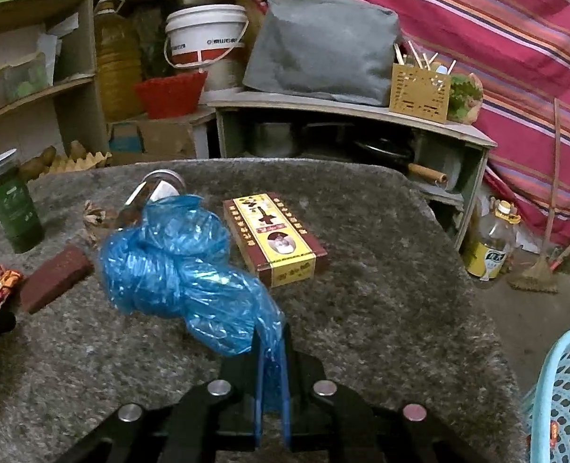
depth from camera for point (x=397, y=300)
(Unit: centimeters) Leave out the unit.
20.8
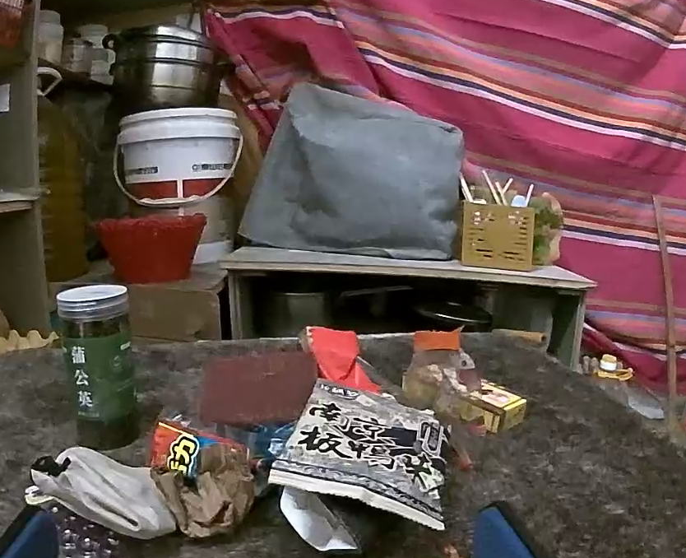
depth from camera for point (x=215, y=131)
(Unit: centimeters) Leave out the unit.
111.9
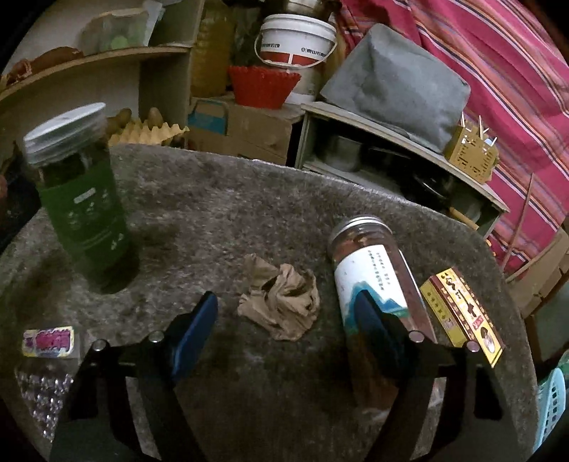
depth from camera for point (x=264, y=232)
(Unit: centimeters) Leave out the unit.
20.4
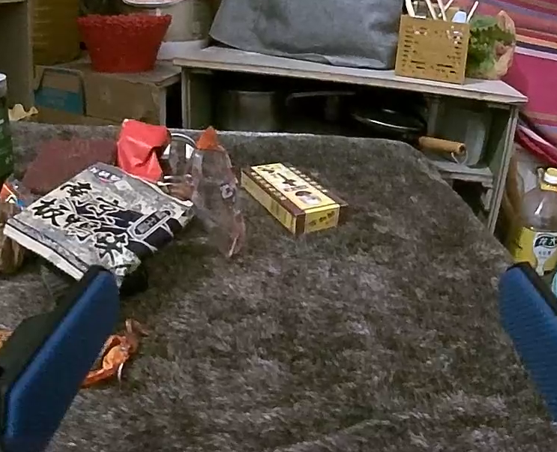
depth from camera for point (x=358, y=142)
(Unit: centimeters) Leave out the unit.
64.5
